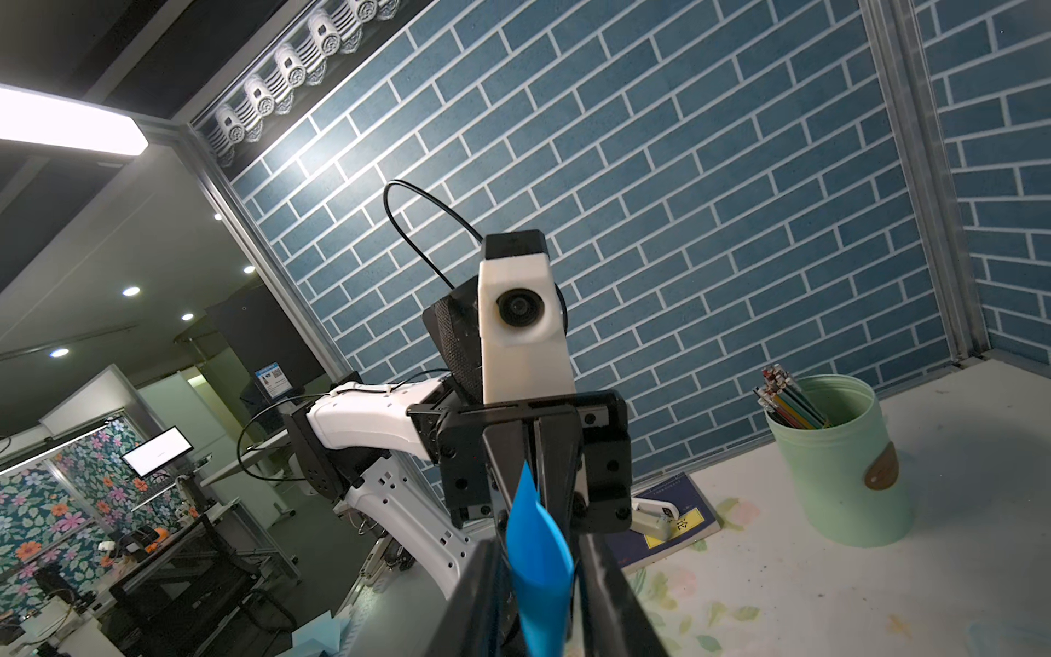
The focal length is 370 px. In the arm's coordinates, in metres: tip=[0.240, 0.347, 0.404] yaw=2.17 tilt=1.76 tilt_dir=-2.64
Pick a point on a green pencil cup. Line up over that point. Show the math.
Green pencil cup: at (841, 461)
Going straight down, the gripper lands at: (533, 551)
Error right in the picture ≈ 0.229 m
Error up in the picture ≈ 0.273 m
Picture right, in the arm's axes = (cos(yaw), sin(yaw)) = (cos(2.17), sin(2.17)) = (-0.564, 0.826)
Picture up, in the arm's axes = (-sin(yaw), cos(yaw)) = (-0.826, -0.564)
Move = error right × picture right + error up × picture up = 0.229 × (-0.564, 0.826) + 0.273 × (-0.826, -0.564) = (-0.355, 0.035) m
New position = tip + move = (0.240, 0.347) + (-0.355, 0.035) = (-0.115, 0.382) m
Distance to move = √((-0.355)² + 0.035²) = 0.357 m
Lined up before the move (within 0.02 m)? 0.357 ≥ 0.02, so no
